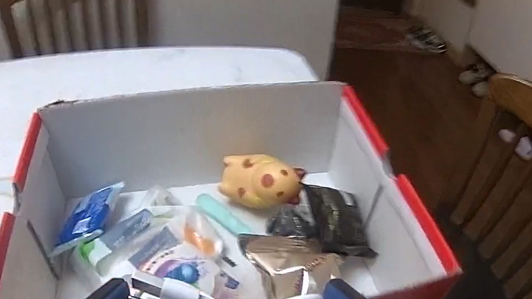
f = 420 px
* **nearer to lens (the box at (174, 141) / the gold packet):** gold packet
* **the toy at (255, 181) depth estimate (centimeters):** 35.3
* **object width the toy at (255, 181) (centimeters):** 4.7
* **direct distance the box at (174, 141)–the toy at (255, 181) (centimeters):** 8.2
